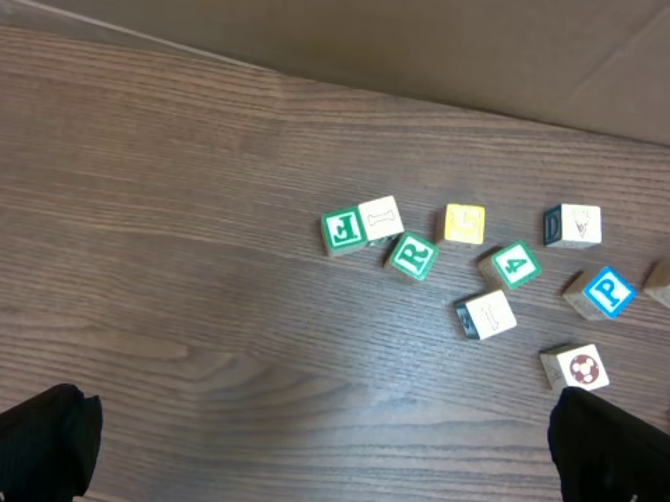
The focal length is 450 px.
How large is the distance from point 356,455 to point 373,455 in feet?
0.043

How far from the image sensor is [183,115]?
40.2cm

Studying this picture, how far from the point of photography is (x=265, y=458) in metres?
0.350

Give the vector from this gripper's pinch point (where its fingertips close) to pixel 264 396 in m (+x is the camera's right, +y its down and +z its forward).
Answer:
(-0.050, 0.082, 0.264)

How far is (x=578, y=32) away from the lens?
31.2 centimetres

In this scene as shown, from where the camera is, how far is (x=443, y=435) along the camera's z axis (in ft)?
1.181

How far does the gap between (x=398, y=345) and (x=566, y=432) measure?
11.34 inches

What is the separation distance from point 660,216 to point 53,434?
469 millimetres

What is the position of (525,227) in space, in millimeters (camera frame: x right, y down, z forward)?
(162, -20, 397)

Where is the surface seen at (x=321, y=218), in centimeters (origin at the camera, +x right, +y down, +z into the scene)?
(-1.2, -2.8, 39.0)

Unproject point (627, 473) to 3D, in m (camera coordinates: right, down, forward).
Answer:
(0.043, 0.033, 0.070)

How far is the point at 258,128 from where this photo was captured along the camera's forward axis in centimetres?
40.3

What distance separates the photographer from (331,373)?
0.365m

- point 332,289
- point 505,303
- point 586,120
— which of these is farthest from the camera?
point 586,120

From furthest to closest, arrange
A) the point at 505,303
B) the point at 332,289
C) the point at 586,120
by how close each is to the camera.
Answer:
the point at 586,120, the point at 332,289, the point at 505,303

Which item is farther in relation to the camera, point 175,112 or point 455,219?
point 175,112

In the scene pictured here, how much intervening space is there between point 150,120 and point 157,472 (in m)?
0.297

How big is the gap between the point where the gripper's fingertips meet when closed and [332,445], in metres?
0.285

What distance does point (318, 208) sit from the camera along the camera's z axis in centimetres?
39.1

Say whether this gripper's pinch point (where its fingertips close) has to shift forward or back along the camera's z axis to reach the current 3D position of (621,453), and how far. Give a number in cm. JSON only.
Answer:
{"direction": "back", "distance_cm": 2.4}

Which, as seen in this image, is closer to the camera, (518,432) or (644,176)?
(518,432)

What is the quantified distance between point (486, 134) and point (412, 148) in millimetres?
68

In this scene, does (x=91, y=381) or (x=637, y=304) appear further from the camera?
(x=637, y=304)

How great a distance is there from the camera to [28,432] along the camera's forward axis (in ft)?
0.250

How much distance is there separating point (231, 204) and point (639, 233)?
1.154 feet

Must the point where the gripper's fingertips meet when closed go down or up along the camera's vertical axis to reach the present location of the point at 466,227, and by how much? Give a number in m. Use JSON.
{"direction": "up", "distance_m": 0.052}

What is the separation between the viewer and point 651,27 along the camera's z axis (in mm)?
296
